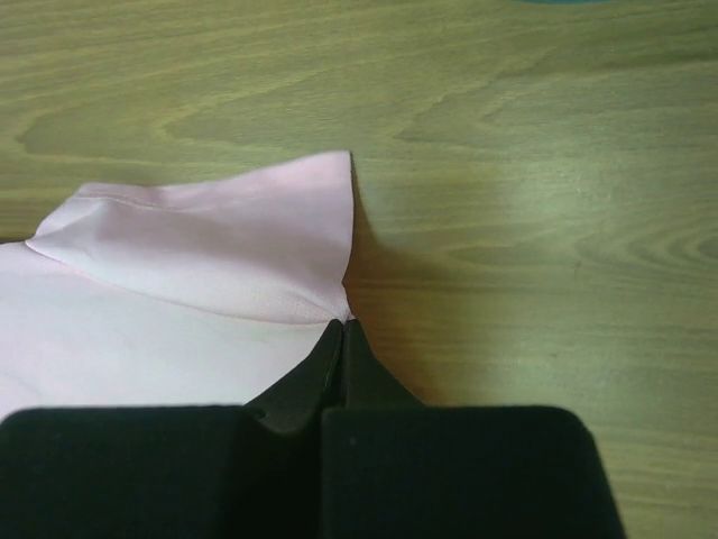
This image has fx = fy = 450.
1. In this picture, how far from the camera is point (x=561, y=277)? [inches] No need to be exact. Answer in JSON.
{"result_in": 8}
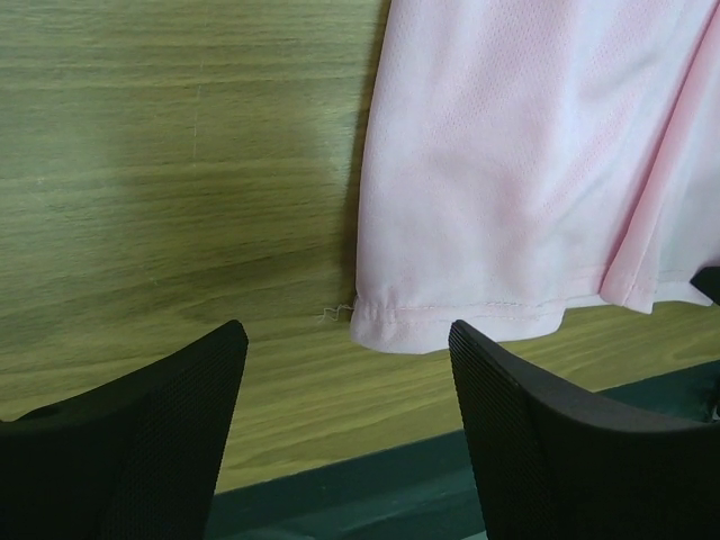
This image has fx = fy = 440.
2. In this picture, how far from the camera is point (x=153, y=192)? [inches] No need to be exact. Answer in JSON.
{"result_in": 6}
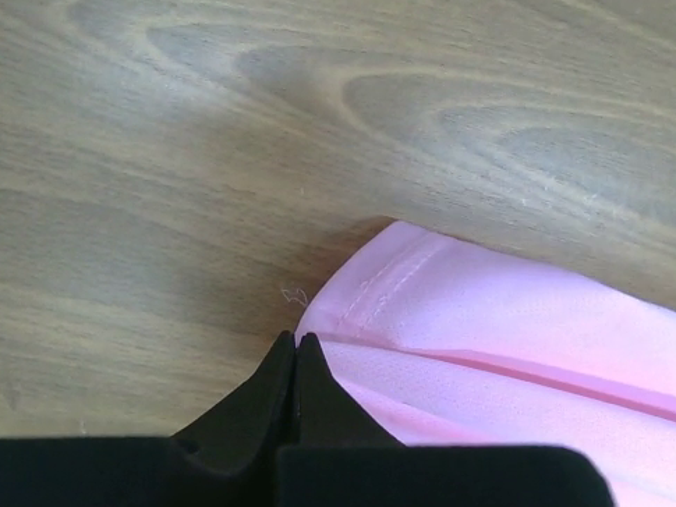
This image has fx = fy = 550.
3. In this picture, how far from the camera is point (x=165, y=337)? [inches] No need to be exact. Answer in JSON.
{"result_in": 7}
